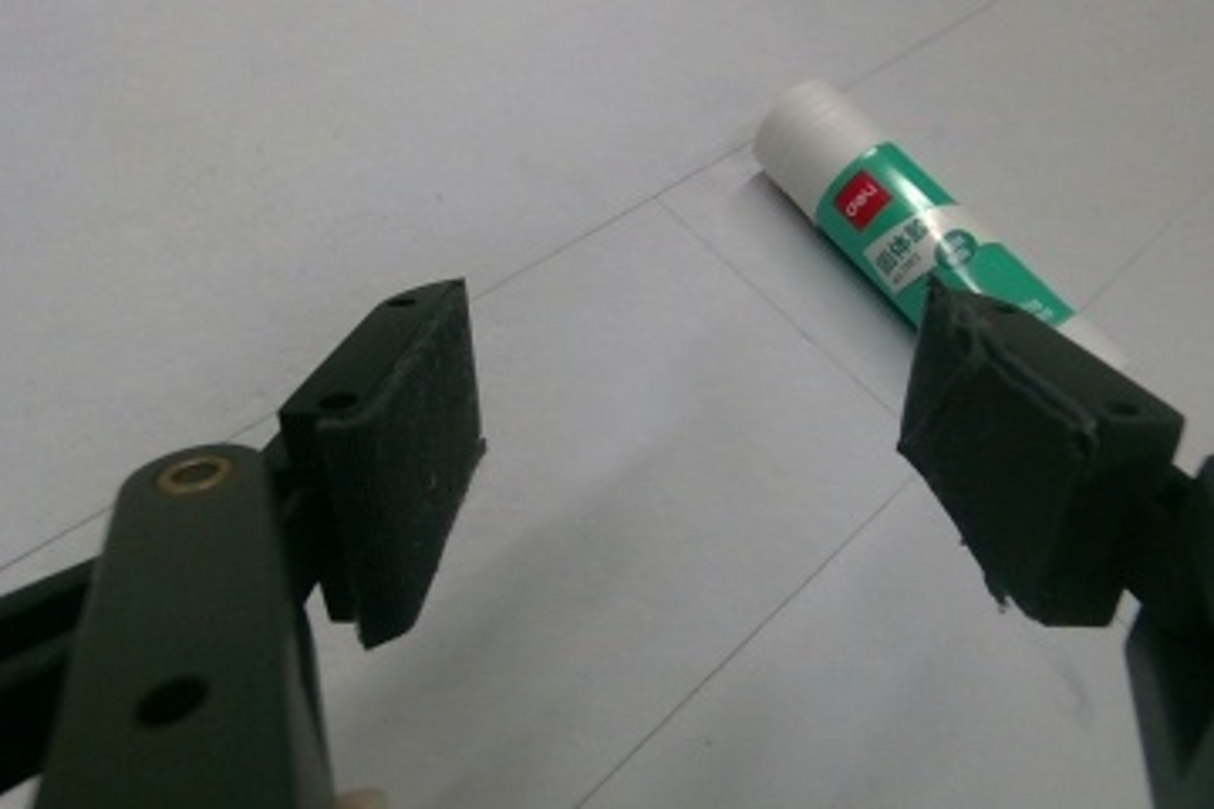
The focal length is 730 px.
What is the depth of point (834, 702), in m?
0.128
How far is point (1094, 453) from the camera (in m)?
0.073
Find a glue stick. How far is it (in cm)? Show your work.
Location: (905, 230)
Opposite edges: (887, 298), (967, 212)
Apparent size = √((967 - 887)² + (298 - 212)²) = 117 px
Physical size ≈ 2.5 cm
Depth = focal length × physical size / apparent size = 730 × 2.5 / 117 = 15.6 cm
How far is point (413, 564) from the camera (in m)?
0.084
